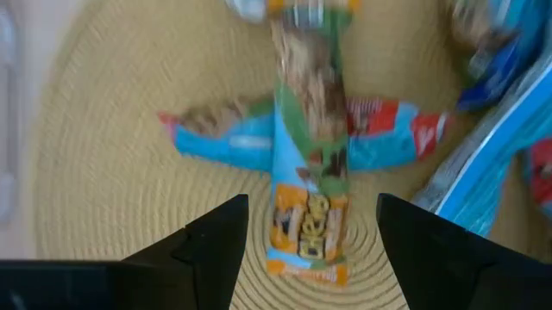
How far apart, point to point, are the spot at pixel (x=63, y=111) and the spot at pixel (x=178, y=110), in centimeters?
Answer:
About 7.1 cm.
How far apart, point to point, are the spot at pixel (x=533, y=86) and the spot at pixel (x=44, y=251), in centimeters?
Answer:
About 25.8 cm.
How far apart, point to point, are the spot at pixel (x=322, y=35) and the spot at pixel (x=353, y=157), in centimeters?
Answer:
About 5.4 cm.
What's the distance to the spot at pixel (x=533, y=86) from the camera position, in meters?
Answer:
Depth: 0.099 m.
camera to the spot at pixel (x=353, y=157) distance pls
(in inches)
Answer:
The depth is 5.0 in.
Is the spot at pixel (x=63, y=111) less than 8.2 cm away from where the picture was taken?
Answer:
no
